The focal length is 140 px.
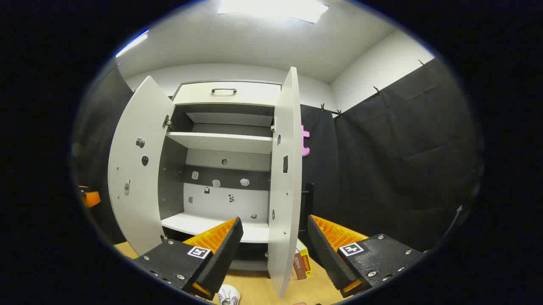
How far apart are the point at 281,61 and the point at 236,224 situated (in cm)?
221.1

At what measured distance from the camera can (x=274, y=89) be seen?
1.804 ft

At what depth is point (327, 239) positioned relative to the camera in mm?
92

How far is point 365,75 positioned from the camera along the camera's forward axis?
3.606 feet

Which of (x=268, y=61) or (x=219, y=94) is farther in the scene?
(x=268, y=61)

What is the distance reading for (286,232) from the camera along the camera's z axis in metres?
0.227

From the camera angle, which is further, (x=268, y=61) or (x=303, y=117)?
(x=268, y=61)

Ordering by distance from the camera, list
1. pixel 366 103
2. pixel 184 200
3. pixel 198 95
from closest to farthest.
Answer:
pixel 198 95 < pixel 184 200 < pixel 366 103

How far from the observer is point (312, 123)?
105.8 centimetres

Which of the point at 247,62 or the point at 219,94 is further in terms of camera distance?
the point at 247,62

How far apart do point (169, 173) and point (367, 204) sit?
1173mm

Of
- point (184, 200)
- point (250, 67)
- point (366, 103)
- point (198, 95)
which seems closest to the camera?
point (198, 95)

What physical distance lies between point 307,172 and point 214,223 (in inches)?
28.01

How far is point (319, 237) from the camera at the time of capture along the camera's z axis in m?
0.097

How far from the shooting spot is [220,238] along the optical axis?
0.098 m

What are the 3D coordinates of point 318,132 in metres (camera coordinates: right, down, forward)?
(0.381, -0.216, 1.046)

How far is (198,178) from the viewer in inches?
26.80

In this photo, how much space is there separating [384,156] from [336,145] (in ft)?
1.471

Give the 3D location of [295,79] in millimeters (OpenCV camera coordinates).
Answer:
(57, -213, 278)

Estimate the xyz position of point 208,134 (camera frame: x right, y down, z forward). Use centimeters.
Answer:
(-25.5, -9.4, 49.5)

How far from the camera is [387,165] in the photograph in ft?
2.025

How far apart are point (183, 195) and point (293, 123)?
2.482ft

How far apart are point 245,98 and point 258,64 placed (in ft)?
5.558
